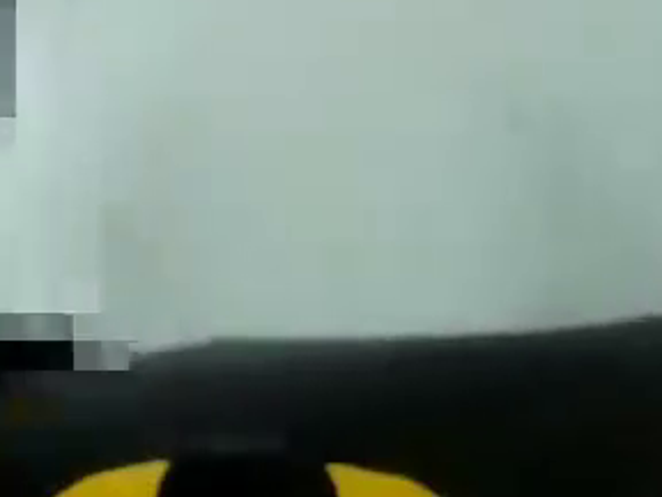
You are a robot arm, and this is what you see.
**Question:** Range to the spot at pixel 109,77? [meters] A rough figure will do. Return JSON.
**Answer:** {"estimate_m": 0.96}

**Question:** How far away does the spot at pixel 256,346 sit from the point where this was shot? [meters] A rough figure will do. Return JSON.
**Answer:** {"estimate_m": 0.71}

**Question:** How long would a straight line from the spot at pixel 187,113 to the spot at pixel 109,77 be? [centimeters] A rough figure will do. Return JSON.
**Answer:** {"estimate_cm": 30}

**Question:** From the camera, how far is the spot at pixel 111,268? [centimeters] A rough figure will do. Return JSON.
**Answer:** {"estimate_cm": 104}

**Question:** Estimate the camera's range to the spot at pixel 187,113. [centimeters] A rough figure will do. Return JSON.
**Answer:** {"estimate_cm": 83}

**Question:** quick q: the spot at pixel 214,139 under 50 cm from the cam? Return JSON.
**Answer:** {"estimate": false}

